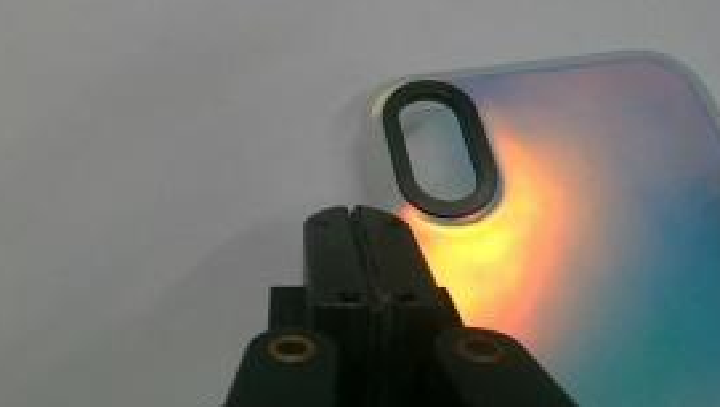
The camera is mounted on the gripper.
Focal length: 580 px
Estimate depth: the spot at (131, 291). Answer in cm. 10.9 centimeters
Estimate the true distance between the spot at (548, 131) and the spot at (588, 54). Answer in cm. 2.6 centimeters
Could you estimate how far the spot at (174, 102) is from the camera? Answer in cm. 13.1 centimeters
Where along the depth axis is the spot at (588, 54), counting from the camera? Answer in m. 0.146 meters
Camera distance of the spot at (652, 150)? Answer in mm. 134 millimeters
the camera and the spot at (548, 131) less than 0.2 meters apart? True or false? true
